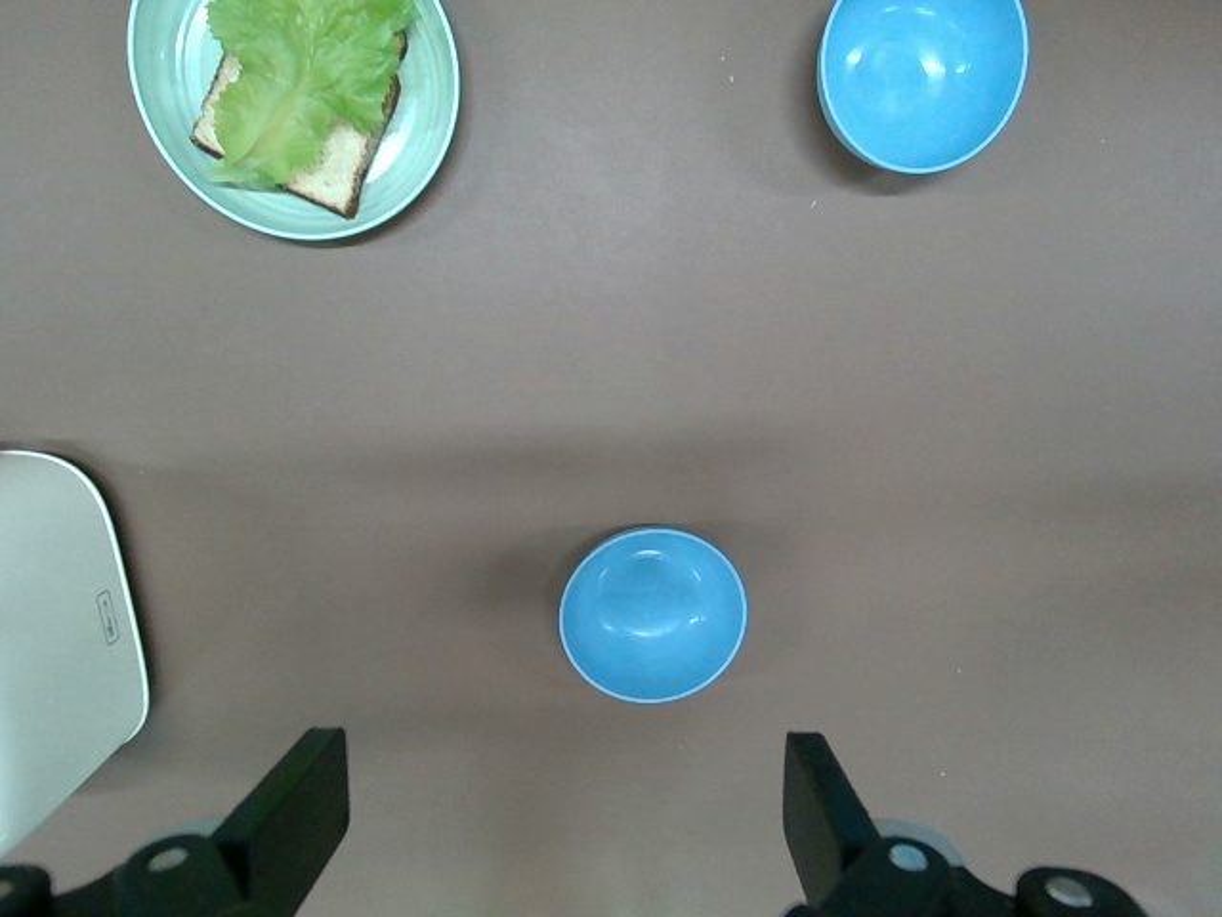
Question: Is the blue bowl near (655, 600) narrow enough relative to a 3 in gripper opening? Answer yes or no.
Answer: no

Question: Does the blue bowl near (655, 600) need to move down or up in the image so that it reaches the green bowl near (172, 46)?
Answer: up

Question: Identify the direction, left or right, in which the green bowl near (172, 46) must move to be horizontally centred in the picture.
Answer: right

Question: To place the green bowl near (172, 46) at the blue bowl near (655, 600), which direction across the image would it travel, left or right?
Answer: right

